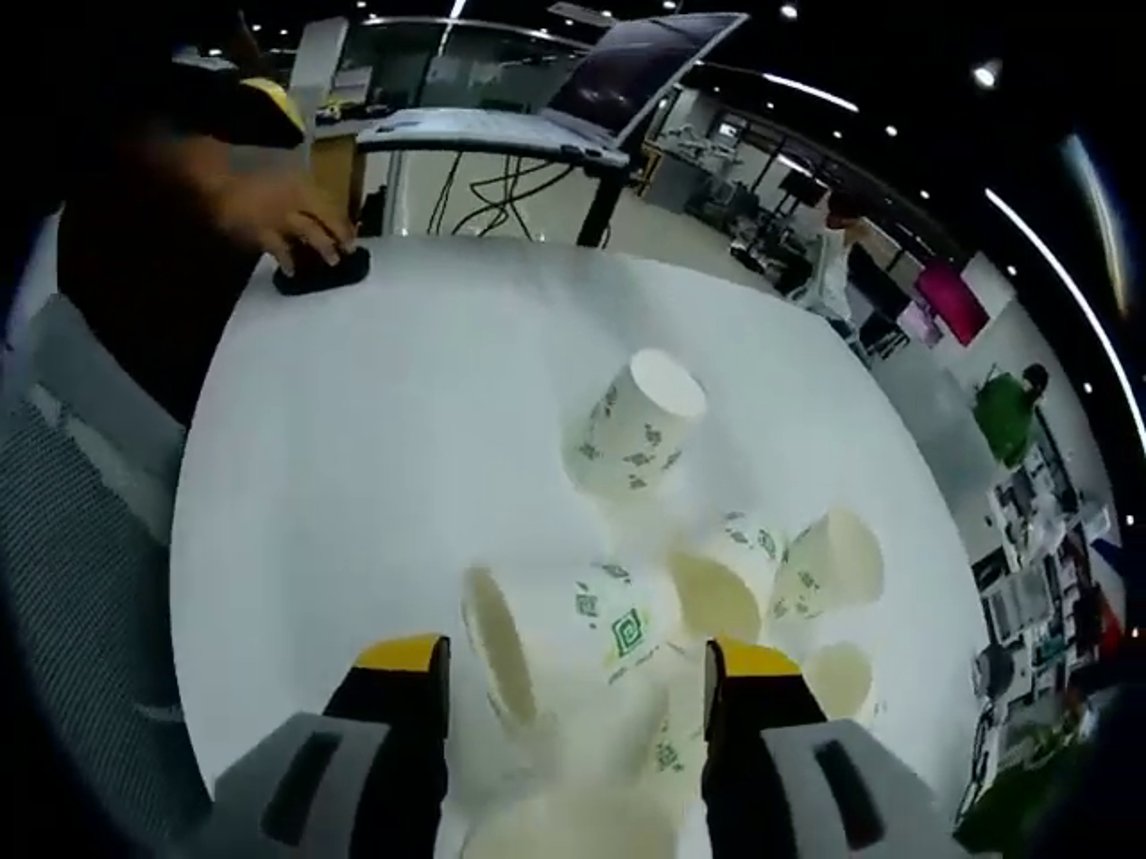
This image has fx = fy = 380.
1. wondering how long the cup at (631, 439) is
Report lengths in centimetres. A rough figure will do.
10
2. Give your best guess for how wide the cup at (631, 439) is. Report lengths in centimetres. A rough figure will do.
6
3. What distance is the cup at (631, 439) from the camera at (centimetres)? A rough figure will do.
20
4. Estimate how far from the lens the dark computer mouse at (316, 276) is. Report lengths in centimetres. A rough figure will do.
26
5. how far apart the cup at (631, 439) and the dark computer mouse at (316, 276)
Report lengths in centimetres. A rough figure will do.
32
